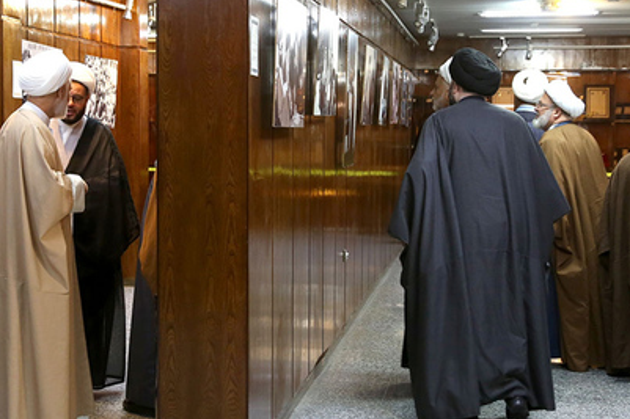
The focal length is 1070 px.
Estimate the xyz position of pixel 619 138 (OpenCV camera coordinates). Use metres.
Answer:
(4.35, -1.01, 15.53)

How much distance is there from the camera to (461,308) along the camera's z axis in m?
5.32

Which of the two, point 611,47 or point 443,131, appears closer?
point 443,131

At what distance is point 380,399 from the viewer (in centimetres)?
606

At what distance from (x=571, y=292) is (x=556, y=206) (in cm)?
150

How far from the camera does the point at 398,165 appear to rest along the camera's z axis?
13086 mm

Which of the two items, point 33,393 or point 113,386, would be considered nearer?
point 33,393

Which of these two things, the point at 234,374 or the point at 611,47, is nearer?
the point at 234,374

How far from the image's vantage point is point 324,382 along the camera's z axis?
6495mm

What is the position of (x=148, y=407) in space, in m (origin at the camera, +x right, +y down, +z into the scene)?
(-0.88, 1.05, 5.65)

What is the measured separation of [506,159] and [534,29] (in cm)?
918

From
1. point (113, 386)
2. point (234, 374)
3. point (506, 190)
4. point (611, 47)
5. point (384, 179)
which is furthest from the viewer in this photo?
point (611, 47)

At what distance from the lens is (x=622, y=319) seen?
6543 mm

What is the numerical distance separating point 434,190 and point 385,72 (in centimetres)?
533

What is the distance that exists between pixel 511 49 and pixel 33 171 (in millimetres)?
11830

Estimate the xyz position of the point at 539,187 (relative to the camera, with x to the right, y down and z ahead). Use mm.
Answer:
(1132, -111, 5468)

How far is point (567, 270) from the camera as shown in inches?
268

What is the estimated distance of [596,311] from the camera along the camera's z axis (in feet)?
22.5

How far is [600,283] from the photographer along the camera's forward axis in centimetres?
674

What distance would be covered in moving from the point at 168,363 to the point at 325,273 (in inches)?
96.4

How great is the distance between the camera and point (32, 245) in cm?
478

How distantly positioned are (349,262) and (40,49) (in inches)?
109

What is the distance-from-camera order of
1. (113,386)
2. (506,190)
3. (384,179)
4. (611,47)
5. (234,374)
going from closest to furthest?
(234,374)
(506,190)
(113,386)
(384,179)
(611,47)
